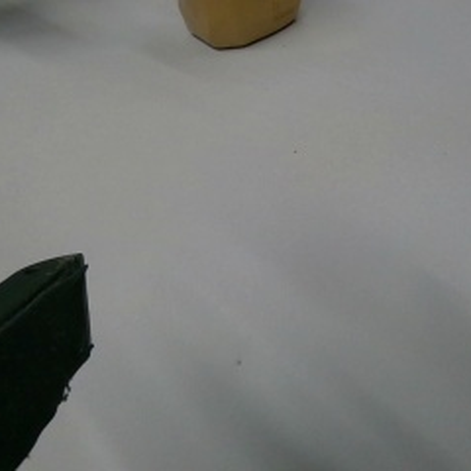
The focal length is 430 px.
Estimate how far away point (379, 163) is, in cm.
19.6
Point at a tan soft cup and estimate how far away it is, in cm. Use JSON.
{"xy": [228, 24], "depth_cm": 28.0}
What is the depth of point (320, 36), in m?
0.28
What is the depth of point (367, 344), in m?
0.14
